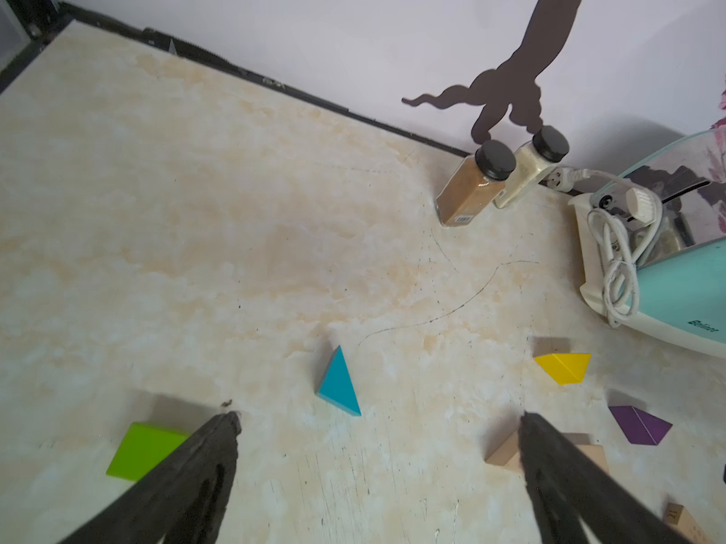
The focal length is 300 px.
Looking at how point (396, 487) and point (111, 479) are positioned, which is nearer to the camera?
point (111, 479)

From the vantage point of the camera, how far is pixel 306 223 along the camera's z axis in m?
0.339

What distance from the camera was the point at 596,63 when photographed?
1.212 ft

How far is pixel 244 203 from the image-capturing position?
32.7 cm

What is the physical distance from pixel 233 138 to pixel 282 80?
13.6 cm

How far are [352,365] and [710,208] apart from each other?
0.396 m

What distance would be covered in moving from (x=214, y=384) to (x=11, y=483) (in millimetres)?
124

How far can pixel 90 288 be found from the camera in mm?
260

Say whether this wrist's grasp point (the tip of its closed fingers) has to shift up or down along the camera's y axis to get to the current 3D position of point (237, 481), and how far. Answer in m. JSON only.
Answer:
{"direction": "down", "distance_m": 0.103}

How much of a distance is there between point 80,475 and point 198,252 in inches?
6.74

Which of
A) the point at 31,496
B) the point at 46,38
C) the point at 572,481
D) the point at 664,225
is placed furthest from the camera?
the point at 46,38

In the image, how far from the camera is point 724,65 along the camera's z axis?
0.356 m

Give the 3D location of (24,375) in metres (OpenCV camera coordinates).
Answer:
(-0.245, 0.070, 0.230)

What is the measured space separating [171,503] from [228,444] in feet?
0.084

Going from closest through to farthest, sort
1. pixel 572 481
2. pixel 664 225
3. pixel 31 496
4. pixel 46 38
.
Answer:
pixel 572 481 < pixel 31 496 < pixel 664 225 < pixel 46 38

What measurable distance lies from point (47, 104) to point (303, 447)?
40.0 cm

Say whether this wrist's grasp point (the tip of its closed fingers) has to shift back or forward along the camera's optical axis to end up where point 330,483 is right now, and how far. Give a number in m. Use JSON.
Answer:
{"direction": "forward", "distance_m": 0.160}

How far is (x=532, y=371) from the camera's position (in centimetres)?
34.9

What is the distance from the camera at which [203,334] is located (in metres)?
0.271

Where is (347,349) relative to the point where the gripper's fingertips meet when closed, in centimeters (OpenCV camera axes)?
(-1.8, 2.3, 20.3)

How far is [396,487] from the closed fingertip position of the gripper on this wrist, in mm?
215

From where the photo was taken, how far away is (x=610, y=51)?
0.358 meters

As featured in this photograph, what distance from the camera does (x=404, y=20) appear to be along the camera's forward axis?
352mm

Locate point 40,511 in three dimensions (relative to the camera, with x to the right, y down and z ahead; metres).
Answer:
(-0.208, 0.145, 0.209)

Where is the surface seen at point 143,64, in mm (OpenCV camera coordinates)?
(-258, -229, 356)

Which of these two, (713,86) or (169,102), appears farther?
(713,86)

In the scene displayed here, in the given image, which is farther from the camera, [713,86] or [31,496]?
[713,86]
